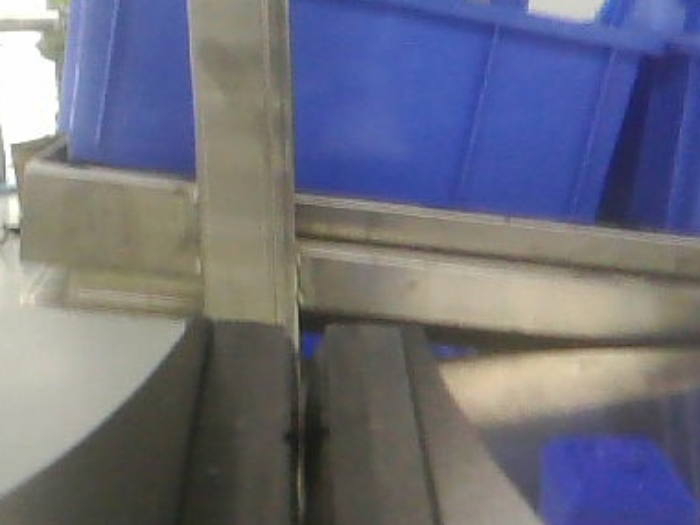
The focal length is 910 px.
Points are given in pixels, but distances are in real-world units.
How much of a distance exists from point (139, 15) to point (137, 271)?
18.4 cm

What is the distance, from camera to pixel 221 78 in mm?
568

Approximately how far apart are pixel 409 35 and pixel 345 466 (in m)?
0.633

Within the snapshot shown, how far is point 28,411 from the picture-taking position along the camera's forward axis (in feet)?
6.836

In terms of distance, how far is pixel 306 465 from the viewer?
0.091m

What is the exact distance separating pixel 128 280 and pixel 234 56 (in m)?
0.187

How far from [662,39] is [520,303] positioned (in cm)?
25.1

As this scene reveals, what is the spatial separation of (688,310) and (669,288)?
0.019 metres

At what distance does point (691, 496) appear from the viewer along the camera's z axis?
0.332 m

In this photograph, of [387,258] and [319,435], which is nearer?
[319,435]

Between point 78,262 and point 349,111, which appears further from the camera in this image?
point 349,111

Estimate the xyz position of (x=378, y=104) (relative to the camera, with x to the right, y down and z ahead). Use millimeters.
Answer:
(22, -122, 701)

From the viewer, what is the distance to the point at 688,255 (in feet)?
2.280

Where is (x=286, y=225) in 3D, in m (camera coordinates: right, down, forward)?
(-0.042, -0.024, 0.601)

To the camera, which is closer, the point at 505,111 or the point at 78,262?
the point at 78,262

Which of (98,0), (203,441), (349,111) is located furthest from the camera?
(349,111)

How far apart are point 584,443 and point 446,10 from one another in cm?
41.1

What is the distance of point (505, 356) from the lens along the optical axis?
63.8cm

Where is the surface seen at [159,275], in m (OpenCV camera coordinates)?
(-0.136, 0.010, 0.646)

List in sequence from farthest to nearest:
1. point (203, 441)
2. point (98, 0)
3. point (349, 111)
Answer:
1. point (349, 111)
2. point (98, 0)
3. point (203, 441)

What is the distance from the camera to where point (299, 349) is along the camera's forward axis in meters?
0.634

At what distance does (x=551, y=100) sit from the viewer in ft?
2.407

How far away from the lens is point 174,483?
8.2cm
